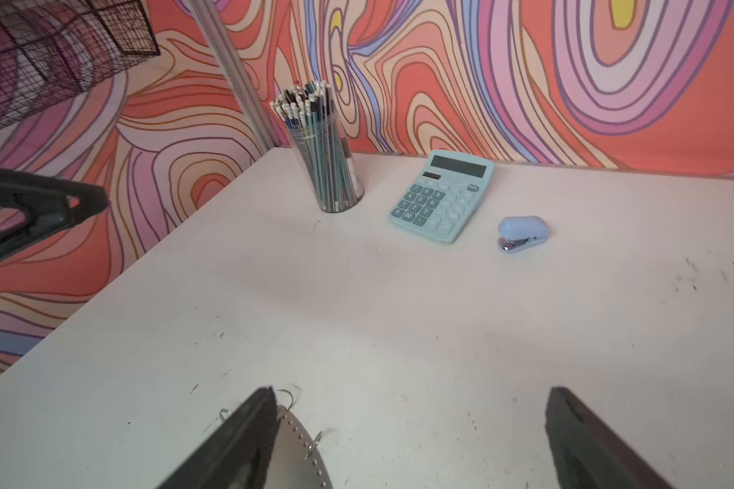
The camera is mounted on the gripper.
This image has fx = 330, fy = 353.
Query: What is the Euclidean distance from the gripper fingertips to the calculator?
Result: 40.7 cm
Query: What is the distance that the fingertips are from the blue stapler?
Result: 35.8 cm
